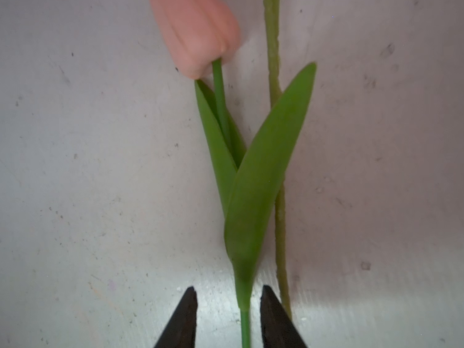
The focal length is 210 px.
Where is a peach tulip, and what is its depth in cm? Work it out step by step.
Position in the image: (198, 25)
Opposite edges: (164, 41), (230, 11)
Apparent size = √((230 - 164)² + (41 - 11)²) = 72 px
Actual size ≈ 3.3 cm
Depth = focal length · actual size / apparent size = 210 · 3.3 / 72 = 9.6 cm
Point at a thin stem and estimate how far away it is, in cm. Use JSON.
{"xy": [219, 87], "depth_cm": 10.3}
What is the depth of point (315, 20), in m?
0.10
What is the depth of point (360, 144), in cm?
10.4
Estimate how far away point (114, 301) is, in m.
0.14
